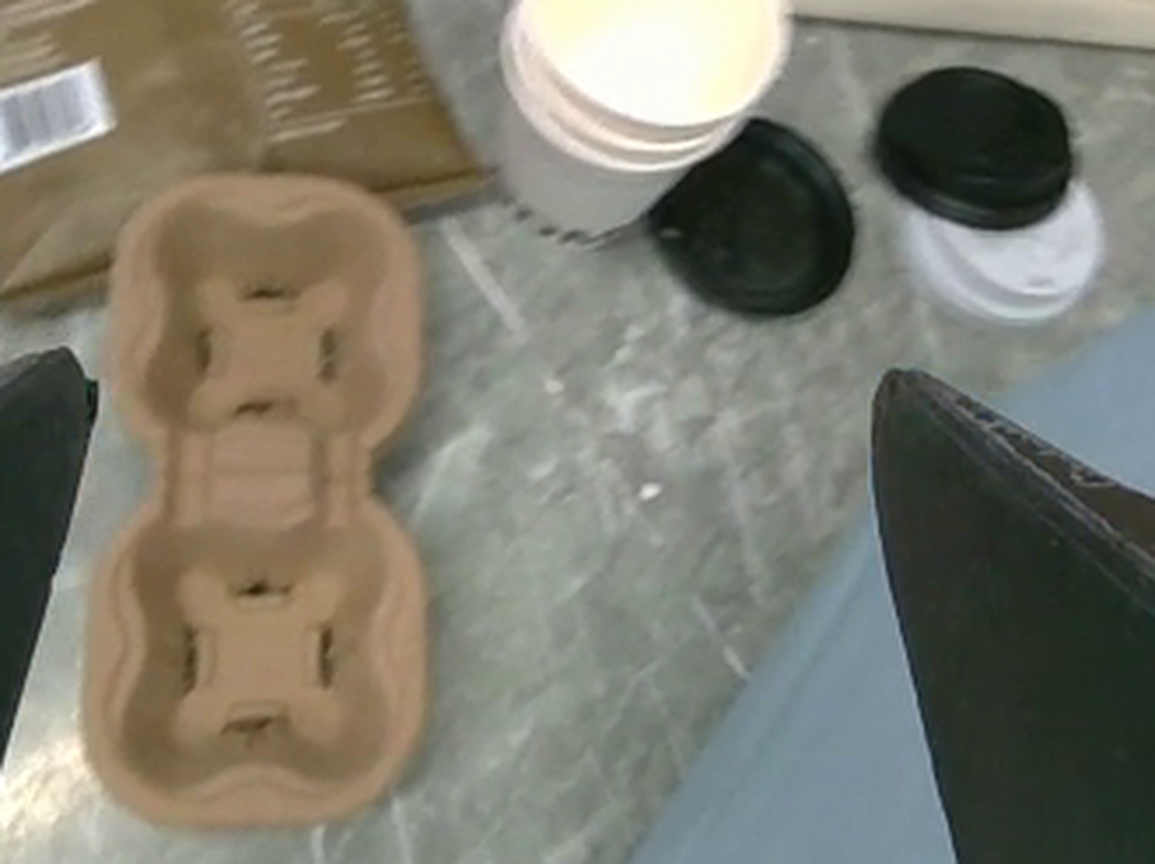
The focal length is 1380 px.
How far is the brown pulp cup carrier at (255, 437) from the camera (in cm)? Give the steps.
Real size ≈ 21.3 cm
Edge pixels: (255, 176), (255, 823)
Size in the image = 823 − 176 = 647 px
Depth = focal length × real size ÷ size in the image = 1380 × 21.3 ÷ 647 = 45.4 cm
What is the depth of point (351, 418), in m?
0.485
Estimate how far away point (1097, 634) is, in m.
0.090
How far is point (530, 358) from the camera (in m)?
0.550
